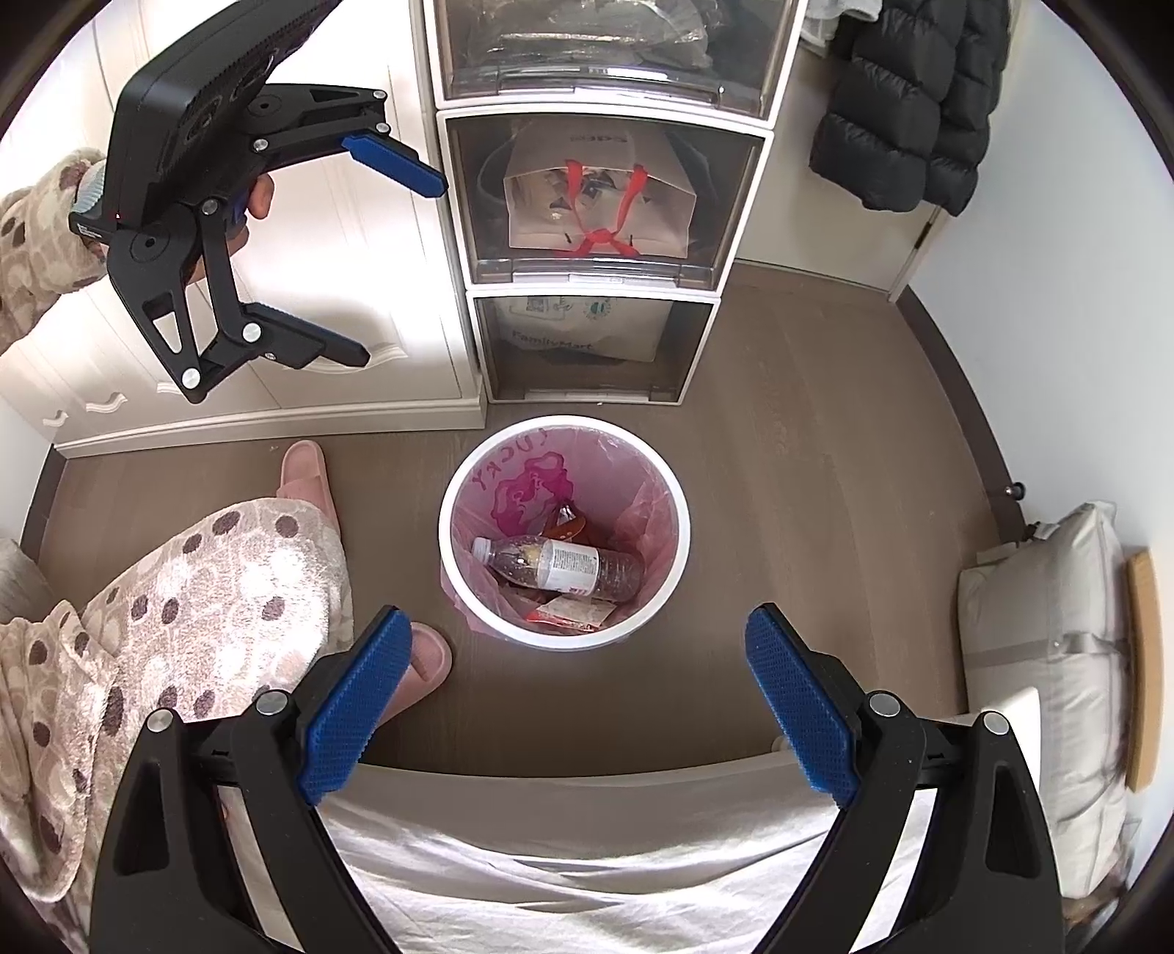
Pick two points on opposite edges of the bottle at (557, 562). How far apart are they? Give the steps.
True size ~ 5.9 cm
Endpoints: (552, 590), (561, 542)
Size in pixels = sqrt((561 - 552)**2 + (590 - 542)**2) = 49 px
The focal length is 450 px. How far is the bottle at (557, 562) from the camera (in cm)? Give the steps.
Distance from the camera = focal length * true size / size in pixels = 450 * 5.9 / 49 = 54.2 cm
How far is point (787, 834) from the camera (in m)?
0.193
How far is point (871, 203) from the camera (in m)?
0.619
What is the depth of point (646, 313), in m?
0.761
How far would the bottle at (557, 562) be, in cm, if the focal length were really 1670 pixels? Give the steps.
Distance from the camera = focal length * true size / size in pixels = 1670 * 5.9 / 49 = 201.1 cm
